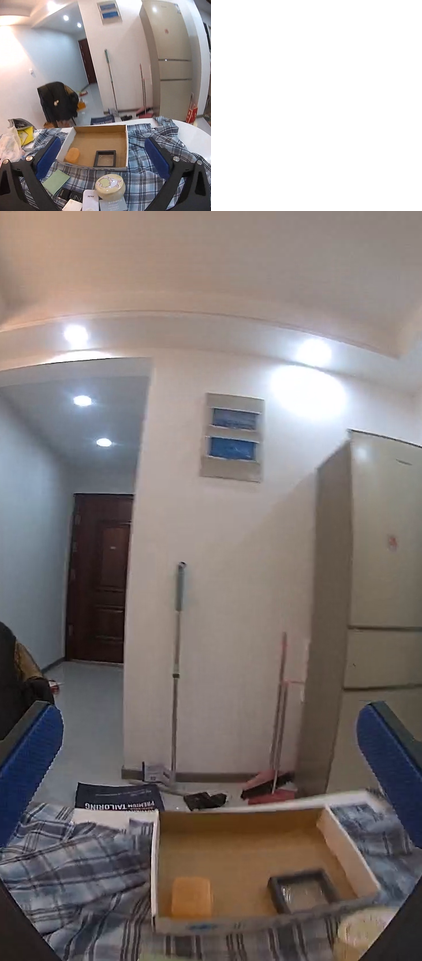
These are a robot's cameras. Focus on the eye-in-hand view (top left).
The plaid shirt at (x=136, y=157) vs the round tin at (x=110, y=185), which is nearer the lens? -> the round tin
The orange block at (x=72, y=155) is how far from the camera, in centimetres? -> Approximately 31.7 cm.
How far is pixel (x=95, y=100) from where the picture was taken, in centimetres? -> 270.3 cm from the camera.
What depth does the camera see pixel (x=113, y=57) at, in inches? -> I'd say 58.3 in.
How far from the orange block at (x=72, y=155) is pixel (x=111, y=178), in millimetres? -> Just about 180 mm.
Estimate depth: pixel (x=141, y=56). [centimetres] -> 137.9 cm from the camera.
